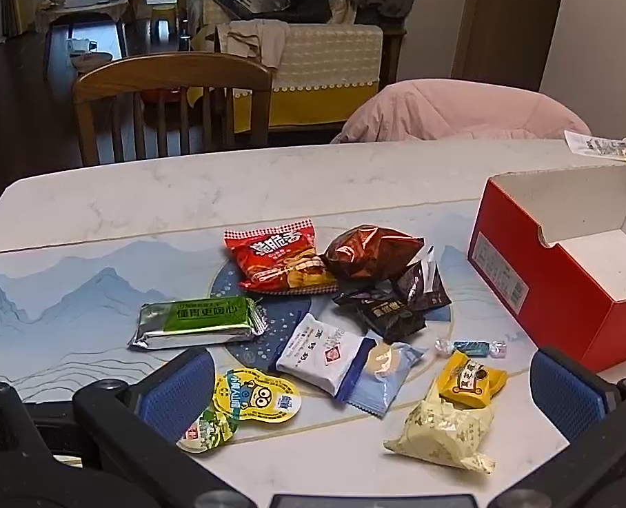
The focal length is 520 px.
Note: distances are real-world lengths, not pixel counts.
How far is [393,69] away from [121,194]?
6.134 ft

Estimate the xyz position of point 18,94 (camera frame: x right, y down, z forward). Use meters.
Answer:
(-1.990, -1.018, 2.918)

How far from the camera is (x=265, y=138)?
1164 mm

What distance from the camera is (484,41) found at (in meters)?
2.341

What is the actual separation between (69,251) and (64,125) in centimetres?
235.6

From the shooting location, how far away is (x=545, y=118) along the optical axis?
3.118 ft

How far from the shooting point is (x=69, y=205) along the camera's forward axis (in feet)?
2.075

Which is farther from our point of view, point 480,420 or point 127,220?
point 127,220

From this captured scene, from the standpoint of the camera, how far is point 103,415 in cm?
8.5

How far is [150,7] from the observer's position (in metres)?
4.003

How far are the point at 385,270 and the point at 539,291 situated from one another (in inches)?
6.16

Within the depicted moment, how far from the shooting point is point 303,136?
91.79 inches

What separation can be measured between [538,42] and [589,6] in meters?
1.478

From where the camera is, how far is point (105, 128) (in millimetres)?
2429

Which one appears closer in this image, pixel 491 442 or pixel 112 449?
pixel 112 449

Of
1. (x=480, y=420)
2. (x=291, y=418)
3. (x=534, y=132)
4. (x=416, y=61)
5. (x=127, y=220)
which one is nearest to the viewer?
(x=480, y=420)

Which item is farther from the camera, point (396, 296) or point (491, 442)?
point (396, 296)

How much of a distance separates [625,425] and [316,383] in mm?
366

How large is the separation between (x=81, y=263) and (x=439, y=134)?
0.728 metres

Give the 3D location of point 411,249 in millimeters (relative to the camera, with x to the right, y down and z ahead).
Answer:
(99, -5, 515)

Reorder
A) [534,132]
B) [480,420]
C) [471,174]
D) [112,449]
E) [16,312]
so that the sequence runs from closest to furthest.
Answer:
[112,449], [480,420], [16,312], [471,174], [534,132]

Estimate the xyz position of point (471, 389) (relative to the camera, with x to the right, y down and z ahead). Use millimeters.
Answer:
(133, 116, 414)

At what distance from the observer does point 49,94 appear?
2.873 meters
